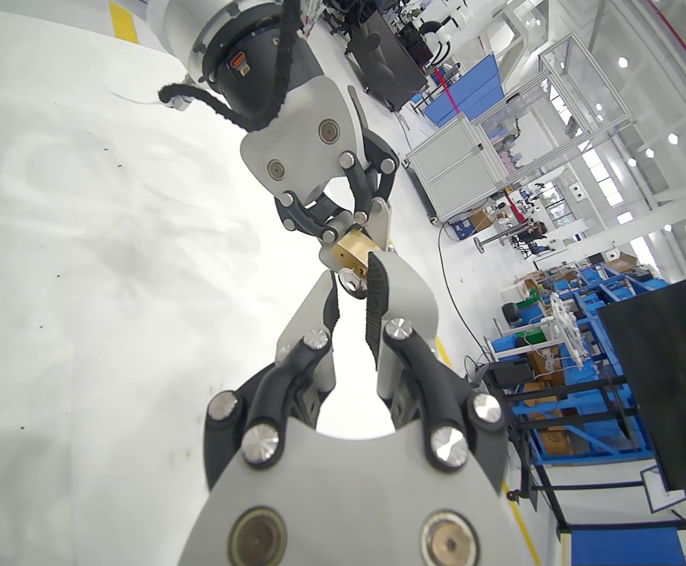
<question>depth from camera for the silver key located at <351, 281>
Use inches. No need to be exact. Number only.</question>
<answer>6</answer>
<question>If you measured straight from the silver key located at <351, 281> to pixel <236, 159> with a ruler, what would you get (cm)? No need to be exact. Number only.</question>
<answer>35</answer>
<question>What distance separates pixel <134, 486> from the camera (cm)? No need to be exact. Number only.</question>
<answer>18</answer>
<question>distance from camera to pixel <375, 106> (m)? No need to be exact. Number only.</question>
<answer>3.66</answer>
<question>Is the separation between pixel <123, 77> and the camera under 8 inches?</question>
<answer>no</answer>
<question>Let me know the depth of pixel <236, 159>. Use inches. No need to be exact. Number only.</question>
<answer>16</answer>
